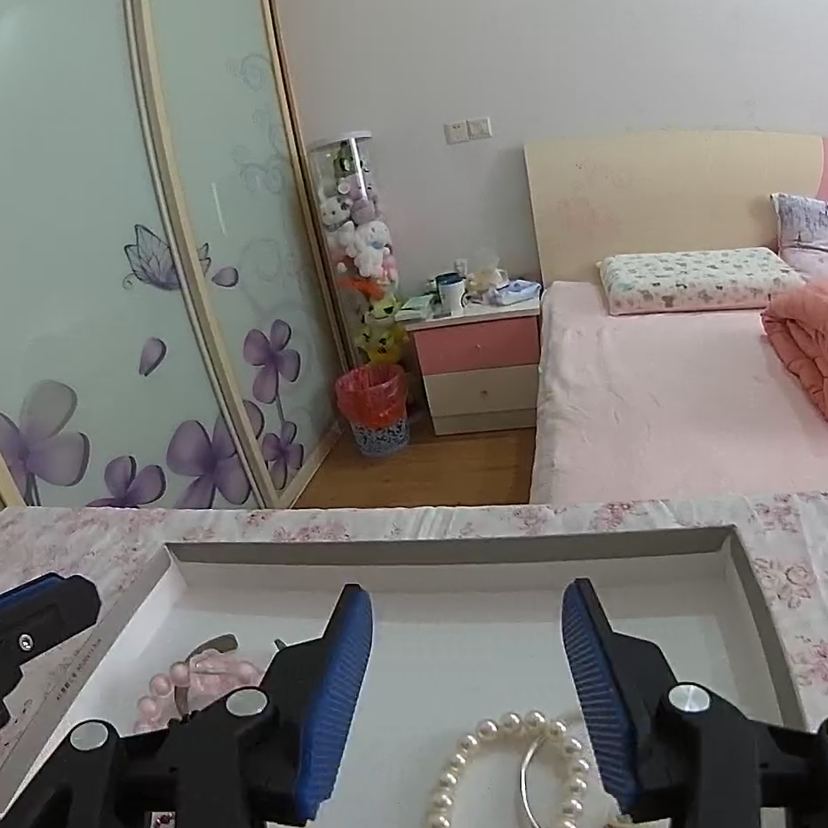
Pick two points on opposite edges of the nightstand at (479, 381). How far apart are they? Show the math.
Real size: about 46.6 cm
Opposite edges: (472, 305), (485, 430)
Size in pixels = sqrt((485 - 472)^2 + (430 - 305)^2) = 126 px
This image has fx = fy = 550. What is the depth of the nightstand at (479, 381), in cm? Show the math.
Distance from the camera = focal length * real size / size in pixels = 550 * 46.6 / 126 = 203.4 cm
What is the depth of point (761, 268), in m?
1.544
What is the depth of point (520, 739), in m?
0.199
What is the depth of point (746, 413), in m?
1.005
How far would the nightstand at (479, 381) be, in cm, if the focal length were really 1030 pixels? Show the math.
Distance from the camera = focal length * real size / size in pixels = 1030 * 46.6 / 126 = 380.9 cm
